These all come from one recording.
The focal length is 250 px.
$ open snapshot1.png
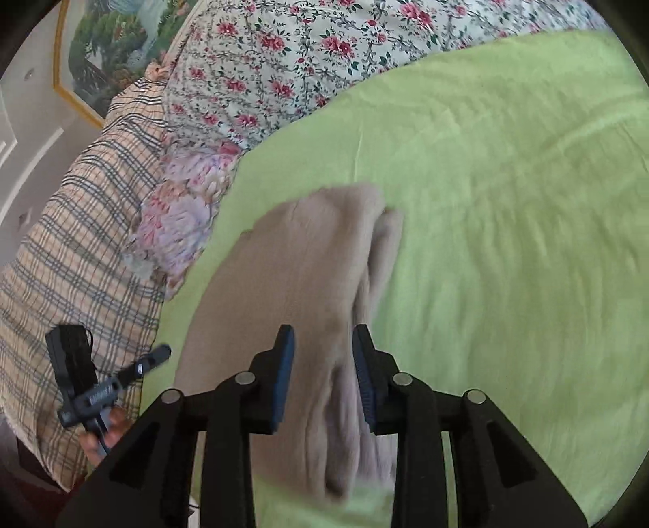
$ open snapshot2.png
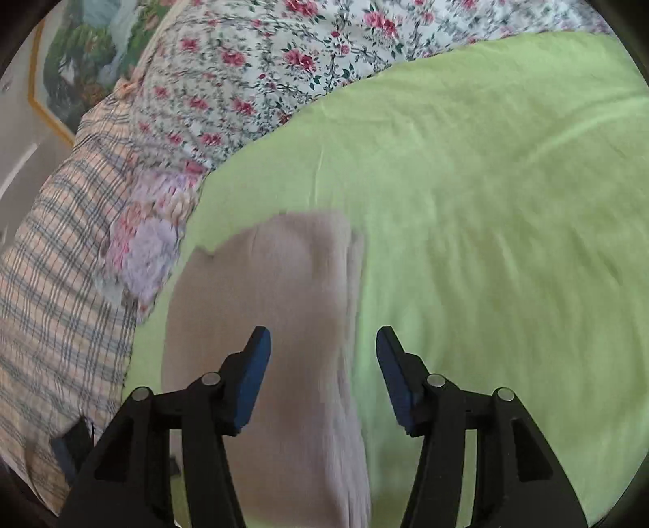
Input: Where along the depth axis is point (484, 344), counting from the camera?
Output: 12.6 cm
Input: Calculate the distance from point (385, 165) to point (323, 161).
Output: 9.5 cm
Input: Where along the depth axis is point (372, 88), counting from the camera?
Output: 29.2 cm
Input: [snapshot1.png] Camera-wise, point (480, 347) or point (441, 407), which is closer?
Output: Point (441, 407)
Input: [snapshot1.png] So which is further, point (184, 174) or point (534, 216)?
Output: Point (184, 174)
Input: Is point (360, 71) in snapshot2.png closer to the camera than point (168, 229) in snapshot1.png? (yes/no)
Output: Yes
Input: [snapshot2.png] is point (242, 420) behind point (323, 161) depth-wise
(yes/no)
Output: No
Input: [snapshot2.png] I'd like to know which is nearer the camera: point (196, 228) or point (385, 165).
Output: Point (385, 165)
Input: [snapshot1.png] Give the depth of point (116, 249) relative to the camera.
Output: 52.2 cm
